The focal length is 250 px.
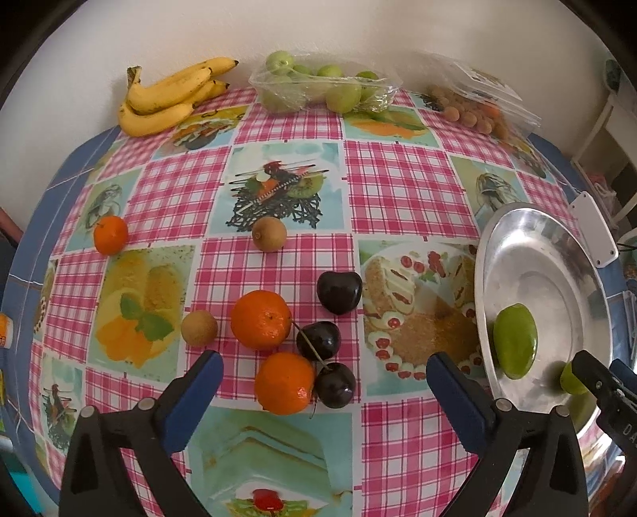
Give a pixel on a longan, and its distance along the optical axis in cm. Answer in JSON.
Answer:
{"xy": [199, 327], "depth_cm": 13.6}

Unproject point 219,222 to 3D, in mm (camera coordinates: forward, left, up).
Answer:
(190, 87, 48)

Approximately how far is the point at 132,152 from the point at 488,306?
1.561 ft

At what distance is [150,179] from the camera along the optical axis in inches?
8.43

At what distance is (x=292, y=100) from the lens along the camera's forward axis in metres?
0.225

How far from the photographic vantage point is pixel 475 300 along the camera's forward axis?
132mm

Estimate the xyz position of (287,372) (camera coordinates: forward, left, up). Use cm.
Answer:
(11.7, 1.8, -4.7)

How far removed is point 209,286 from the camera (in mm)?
167

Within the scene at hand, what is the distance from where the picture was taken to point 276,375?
0.380 ft

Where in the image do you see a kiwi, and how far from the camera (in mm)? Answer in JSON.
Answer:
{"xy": [270, 234], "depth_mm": 159}

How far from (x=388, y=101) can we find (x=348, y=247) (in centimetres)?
20.7

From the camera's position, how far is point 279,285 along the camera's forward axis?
16.8cm

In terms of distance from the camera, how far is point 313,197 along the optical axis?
0.200 meters

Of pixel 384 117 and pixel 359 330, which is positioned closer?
pixel 359 330

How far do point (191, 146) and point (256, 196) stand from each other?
136mm

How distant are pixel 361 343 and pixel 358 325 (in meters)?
0.012

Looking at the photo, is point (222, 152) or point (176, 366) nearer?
point (176, 366)

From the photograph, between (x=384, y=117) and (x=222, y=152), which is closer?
(x=222, y=152)

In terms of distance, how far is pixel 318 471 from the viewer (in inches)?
4.68
